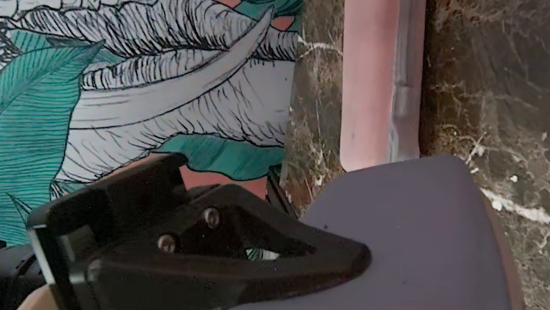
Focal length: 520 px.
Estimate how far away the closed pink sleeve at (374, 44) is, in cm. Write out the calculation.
Physical span ≈ 6.3 cm
Edge pixels: (343, 43), (424, 47)
Span in the image = √((424 − 343)² + (47 − 43)²) = 81 px
Distance from the camera = focal length × physical span / span in the image = 520 × 6.3 / 81 = 40.4 cm
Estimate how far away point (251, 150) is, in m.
0.74
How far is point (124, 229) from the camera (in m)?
0.18
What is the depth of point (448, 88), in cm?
36.0
